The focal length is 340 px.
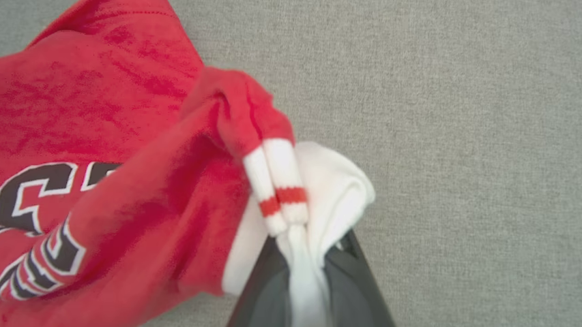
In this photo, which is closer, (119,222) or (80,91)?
(119,222)

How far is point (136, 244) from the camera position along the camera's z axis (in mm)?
139

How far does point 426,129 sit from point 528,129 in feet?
0.235

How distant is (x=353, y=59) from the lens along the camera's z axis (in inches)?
9.16

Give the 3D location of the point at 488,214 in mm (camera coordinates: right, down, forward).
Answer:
(123, 32, 205)

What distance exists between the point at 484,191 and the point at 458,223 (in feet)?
0.092

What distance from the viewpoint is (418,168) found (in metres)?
0.211

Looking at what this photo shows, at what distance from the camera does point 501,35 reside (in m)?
0.243

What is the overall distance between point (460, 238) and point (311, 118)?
0.118 m

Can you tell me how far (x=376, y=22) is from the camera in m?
0.243

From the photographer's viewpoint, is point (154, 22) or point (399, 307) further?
point (154, 22)

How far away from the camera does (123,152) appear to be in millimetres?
197

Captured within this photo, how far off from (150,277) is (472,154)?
19.9 cm

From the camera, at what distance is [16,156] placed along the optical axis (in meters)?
0.195

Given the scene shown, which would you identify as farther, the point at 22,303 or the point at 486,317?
the point at 486,317

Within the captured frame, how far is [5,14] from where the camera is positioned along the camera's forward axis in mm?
248

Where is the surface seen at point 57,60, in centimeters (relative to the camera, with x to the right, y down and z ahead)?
(-13.8, -6.1, 20.0)

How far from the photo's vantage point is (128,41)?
0.213 m

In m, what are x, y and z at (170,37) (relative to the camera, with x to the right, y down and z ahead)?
(-0.076, -0.079, 0.213)

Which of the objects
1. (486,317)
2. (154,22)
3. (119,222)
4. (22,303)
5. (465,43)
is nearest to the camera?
(119,222)

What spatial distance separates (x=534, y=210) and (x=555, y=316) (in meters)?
0.064

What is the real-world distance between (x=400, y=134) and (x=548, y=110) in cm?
11.0

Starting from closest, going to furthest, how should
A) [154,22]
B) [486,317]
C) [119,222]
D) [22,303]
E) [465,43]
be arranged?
[119,222] → [22,303] → [486,317] → [154,22] → [465,43]
